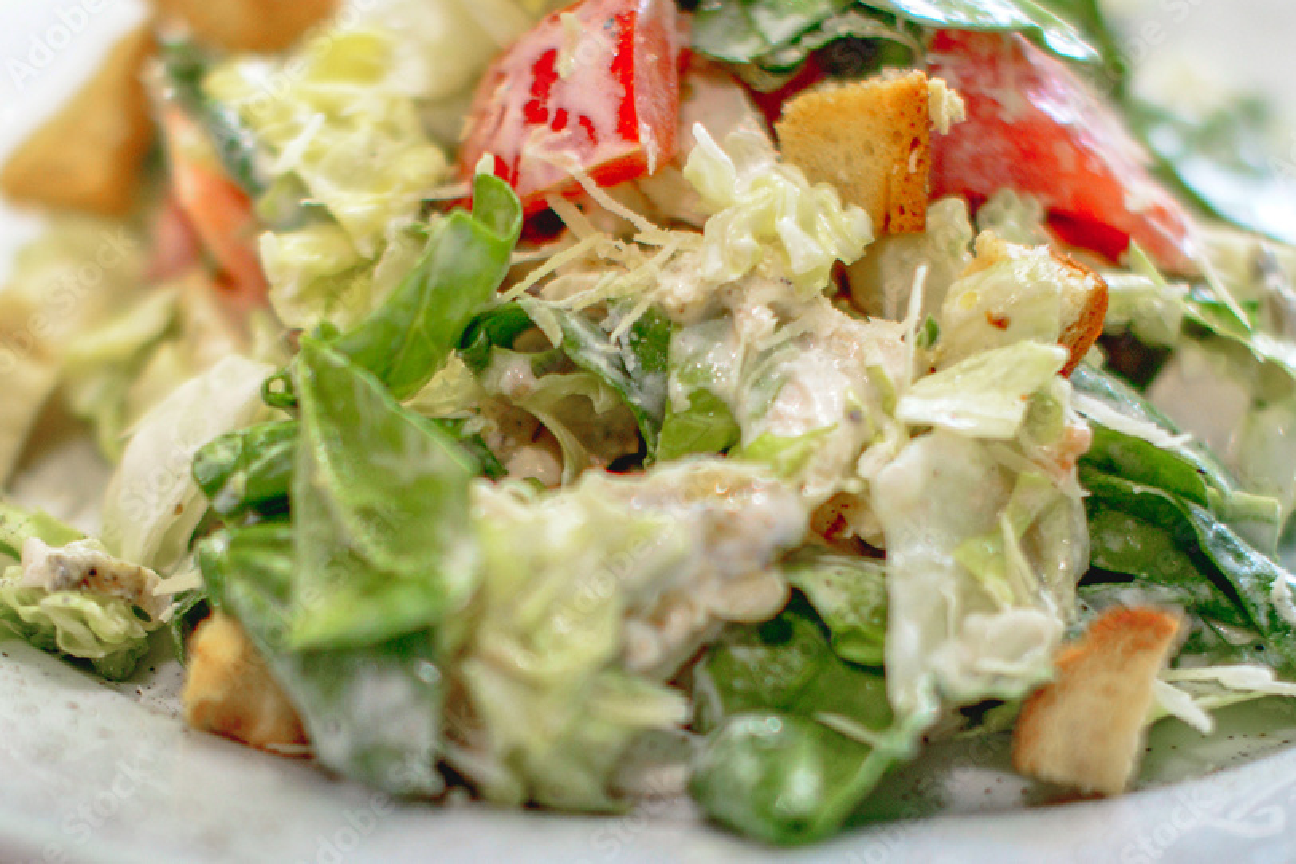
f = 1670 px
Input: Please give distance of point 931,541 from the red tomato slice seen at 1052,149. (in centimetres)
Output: 6.3cm
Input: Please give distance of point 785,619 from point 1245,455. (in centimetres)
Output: 7.5cm
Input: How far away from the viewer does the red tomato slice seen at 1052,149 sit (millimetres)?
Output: 220mm
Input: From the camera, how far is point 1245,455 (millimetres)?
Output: 223mm
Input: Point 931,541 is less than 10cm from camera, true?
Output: no
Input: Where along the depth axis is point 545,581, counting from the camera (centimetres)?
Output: 17.2cm
